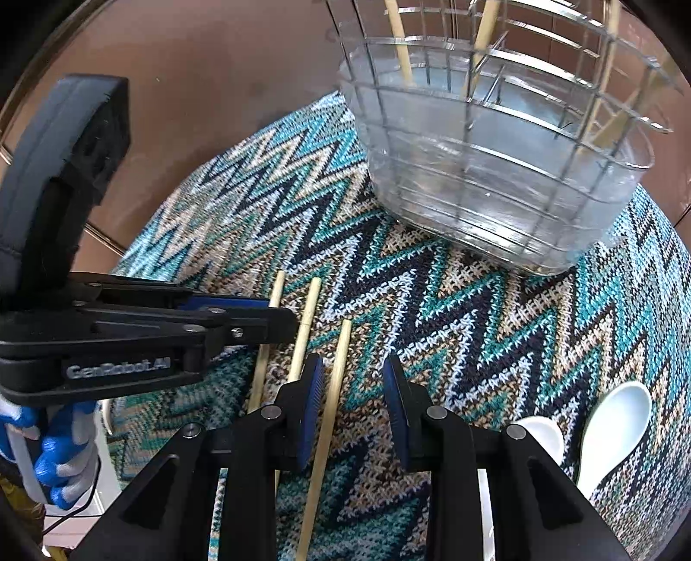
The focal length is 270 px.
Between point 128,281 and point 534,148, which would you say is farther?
point 128,281

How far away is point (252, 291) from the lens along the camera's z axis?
0.16 m

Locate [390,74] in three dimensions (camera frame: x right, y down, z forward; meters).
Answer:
(0.014, -0.078, 0.070)

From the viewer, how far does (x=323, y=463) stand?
11.4cm

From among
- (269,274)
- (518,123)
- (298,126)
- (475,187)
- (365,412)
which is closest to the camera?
(518,123)

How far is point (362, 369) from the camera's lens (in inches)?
5.15

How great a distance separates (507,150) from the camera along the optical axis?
0.233 feet

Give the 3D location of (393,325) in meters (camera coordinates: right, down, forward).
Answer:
(0.021, 0.016, 0.136)

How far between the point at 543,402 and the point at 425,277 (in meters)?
0.10

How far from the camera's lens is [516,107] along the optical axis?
95mm

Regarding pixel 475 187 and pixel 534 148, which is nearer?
pixel 534 148

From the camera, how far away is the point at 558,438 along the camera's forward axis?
0.08m

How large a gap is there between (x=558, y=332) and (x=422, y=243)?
0.315 feet

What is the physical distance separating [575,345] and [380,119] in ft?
0.50

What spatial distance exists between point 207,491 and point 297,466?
30 mm

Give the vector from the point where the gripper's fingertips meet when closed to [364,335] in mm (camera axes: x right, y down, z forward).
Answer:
(5, -15, 8)

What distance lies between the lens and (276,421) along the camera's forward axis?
0.07m

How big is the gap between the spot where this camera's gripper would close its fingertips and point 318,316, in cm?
3.5

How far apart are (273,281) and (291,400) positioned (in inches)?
3.62

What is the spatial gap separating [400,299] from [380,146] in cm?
7.9

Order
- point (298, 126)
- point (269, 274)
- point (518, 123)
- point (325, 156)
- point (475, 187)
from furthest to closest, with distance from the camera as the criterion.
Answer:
point (298, 126), point (325, 156), point (269, 274), point (475, 187), point (518, 123)

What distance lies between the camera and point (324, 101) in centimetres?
23.7

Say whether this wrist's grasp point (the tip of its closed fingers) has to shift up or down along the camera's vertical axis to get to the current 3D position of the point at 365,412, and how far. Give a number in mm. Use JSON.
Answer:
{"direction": "down", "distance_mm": 22}

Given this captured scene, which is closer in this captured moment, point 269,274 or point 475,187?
point 475,187

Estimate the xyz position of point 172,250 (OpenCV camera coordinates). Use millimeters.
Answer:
(-161, -40, 200)

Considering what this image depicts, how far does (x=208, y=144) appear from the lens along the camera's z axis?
24.1cm

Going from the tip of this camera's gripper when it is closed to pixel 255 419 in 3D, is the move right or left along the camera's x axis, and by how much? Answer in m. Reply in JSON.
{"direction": "left", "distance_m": 0.031}
